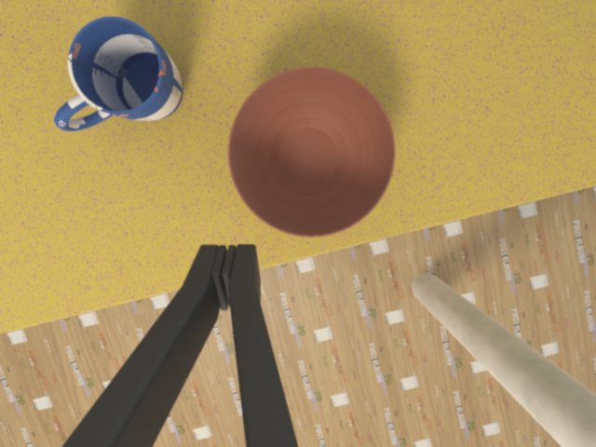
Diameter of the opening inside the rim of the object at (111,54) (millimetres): 65
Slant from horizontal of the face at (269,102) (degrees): 61
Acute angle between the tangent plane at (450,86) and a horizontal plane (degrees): 0
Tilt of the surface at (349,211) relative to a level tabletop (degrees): 68
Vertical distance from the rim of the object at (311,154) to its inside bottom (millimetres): 63
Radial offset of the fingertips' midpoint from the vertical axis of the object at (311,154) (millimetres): 61
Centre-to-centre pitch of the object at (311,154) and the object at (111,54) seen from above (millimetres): 162
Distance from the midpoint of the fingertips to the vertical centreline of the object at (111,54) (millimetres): 156
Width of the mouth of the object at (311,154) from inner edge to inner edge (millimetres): 133
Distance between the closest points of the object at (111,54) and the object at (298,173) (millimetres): 59
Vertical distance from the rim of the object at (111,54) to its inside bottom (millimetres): 72
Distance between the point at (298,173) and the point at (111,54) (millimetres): 193
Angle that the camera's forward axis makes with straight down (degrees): 8
